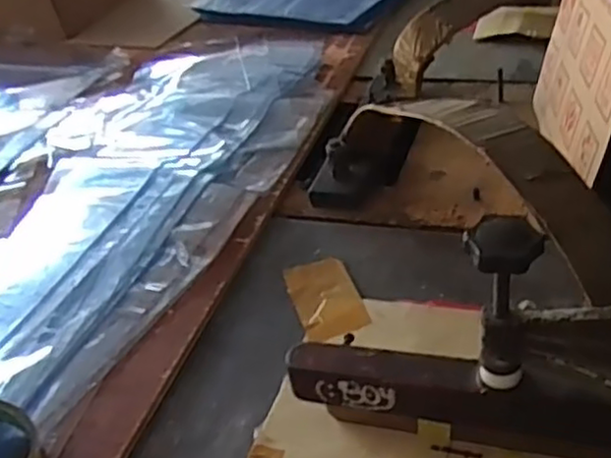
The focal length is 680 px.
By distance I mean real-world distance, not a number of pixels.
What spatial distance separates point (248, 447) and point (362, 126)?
0.33 meters

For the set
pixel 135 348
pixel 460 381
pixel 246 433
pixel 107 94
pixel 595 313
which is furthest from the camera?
pixel 107 94

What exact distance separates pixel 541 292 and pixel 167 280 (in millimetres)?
298

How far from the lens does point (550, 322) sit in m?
0.33

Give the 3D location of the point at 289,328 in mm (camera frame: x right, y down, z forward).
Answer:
(-10, 74, 517)

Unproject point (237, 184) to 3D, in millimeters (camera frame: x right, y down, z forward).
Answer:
(-63, -44, 670)

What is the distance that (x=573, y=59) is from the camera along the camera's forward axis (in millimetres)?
599

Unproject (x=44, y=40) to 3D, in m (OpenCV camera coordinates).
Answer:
(-0.387, -0.286, 1.087)

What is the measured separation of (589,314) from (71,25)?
3.196 ft

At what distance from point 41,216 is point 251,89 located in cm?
26.1

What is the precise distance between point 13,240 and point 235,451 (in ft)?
1.14

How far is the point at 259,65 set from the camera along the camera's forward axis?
0.84m

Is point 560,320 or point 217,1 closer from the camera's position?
point 560,320

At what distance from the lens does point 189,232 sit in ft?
2.00

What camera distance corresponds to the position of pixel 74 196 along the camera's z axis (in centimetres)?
70.6

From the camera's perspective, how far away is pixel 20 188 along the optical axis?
75.5 centimetres

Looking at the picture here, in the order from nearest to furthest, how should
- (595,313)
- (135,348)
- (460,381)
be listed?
(595,313)
(460,381)
(135,348)

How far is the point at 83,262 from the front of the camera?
59.3 centimetres

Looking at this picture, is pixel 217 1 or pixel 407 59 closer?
pixel 407 59

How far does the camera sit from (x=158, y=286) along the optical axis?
568mm

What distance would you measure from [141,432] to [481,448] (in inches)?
8.65

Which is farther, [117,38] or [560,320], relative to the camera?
[117,38]

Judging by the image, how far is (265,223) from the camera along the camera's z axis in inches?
24.68
